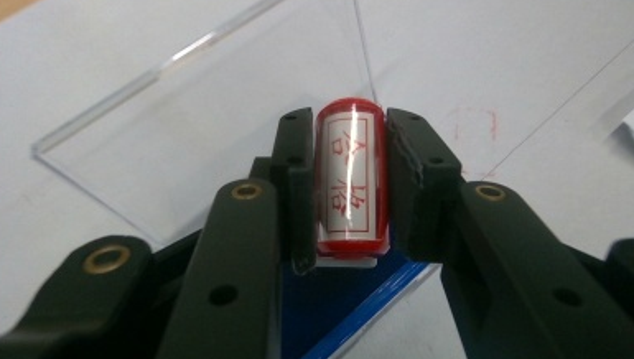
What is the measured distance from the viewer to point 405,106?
22.0 centimetres

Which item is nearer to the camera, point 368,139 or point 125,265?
point 125,265

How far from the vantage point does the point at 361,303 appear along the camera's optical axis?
0.171 metres

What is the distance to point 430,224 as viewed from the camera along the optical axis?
0.087 metres

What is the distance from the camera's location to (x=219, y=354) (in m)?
0.046

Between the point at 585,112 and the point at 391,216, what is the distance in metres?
0.188

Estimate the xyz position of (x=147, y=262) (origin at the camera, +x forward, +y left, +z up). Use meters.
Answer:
(0.063, 0.030, -0.015)

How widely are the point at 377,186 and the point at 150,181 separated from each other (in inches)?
6.16

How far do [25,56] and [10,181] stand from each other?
90mm

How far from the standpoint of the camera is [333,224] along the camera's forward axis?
0.100m

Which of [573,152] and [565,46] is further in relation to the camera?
[565,46]

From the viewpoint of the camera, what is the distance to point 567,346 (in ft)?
0.150

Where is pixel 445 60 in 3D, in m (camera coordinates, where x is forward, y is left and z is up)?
(0.230, -0.084, 0.078)

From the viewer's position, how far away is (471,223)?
0.235 feet

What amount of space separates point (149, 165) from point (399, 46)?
0.574ft

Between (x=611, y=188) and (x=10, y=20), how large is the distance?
40.3 centimetres

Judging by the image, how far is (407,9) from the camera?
0.244 m

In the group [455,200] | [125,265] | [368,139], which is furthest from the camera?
[368,139]

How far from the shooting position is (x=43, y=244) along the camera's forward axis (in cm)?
20.1

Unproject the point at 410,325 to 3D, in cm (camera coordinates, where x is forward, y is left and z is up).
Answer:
(18.1, -4.8, -7.4)

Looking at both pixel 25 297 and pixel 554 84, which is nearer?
pixel 25 297

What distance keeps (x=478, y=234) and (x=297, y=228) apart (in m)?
0.042

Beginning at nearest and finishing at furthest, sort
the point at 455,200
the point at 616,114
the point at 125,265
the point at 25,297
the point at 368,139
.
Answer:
the point at 125,265, the point at 455,200, the point at 368,139, the point at 25,297, the point at 616,114
